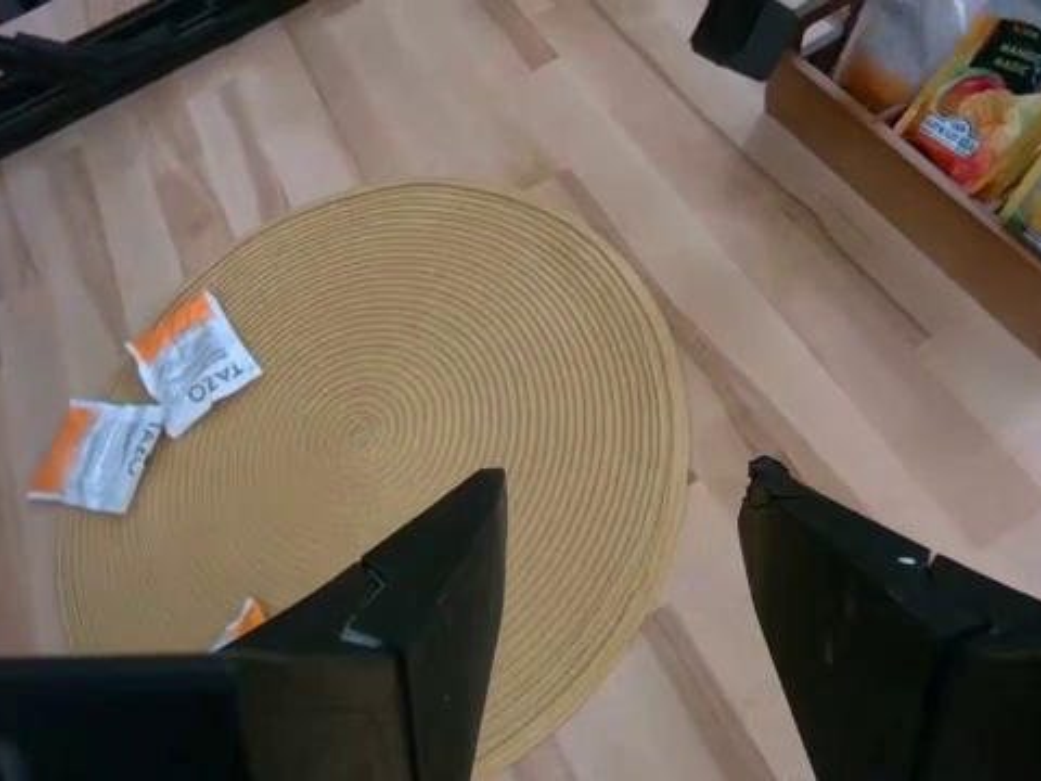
Question: teleop here, will the orange-and-white square tea sachet at (194, 359) fit between the pads at 10 centimeters open?
Options: Yes | No
Answer: Yes

Question: Depth to the orange-and-white square tea sachet at (194, 359), please.
Options: 43.5 centimeters | 67.8 centimeters
Answer: 43.5 centimeters

